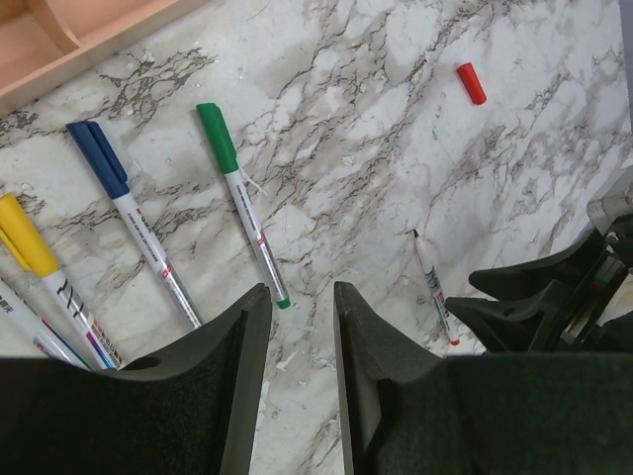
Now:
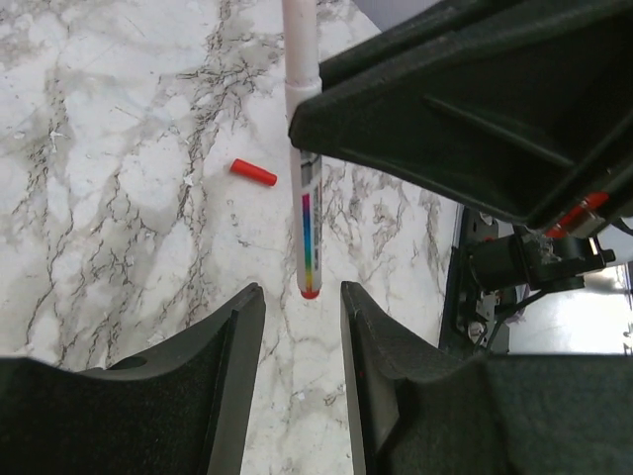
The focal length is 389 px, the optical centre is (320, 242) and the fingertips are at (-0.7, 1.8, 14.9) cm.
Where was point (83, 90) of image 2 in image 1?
out of view
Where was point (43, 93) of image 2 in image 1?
out of view
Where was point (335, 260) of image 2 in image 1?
[482, 198]
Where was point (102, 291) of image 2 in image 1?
[336, 97]
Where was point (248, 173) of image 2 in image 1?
[468, 81]
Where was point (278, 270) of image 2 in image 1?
[444, 175]
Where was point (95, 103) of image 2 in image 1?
out of view
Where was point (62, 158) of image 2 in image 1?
out of view
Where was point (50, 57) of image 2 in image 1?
out of view
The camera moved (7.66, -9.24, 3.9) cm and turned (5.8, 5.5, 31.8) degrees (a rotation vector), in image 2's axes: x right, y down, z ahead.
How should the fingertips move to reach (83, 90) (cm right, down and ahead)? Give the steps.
In image 1: out of view, so can't triangulate
Depth by eye ≈ 27.6 cm
Right of the camera ≈ -17.0 cm
Down from the camera ≈ -10.9 cm
From the fingertips = (right, down, depth) − fingertips = (-17.0, -10.9, 27.6) − (-0.7, 1.8, 14.9) = (-16.3, -12.7, 12.7) cm
Between the fingers? no
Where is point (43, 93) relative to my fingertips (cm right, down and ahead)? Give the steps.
In image 1: out of view, so can't triangulate
Depth by eye ≈ 26.0 cm
Right of the camera ≈ -18.8 cm
Down from the camera ≈ -10.1 cm
From the fingertips = (right, down, depth) − fingertips = (-18.8, -10.1, 26.0) − (-0.7, 1.8, 14.9) = (-18.1, -11.9, 11.1) cm
Between the fingers? no
